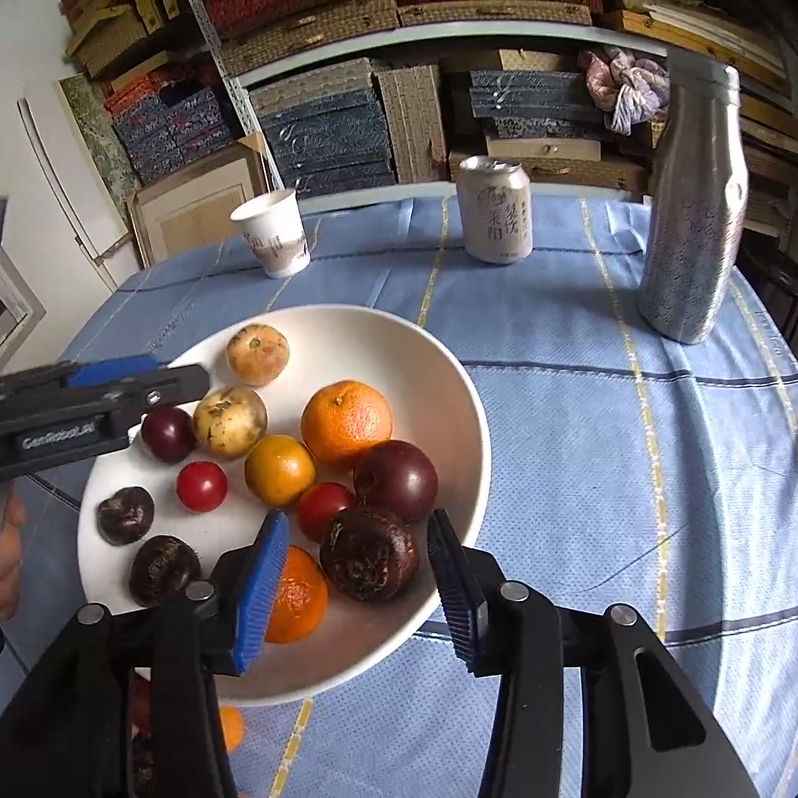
Prompt: If the image's left-right axis were kept as is, which side of the dark plum would the pale yellow-brown fruit at (230, 422) be on: left or right?
Response: Left

Prompt: Compared with the dark purple-brown fruit at (368, 553), which side edge of the frame is the pale yellow-brown fruit at (230, 422) farther from, left or right?
Response: Right

Prompt: Suppose a depth sensor's output is colored so far things are bright and near things are dark. Which of the pale yellow-brown fruit at (230, 422) or the dark purple-brown fruit at (368, 553) shows up brighter?
Response: The pale yellow-brown fruit

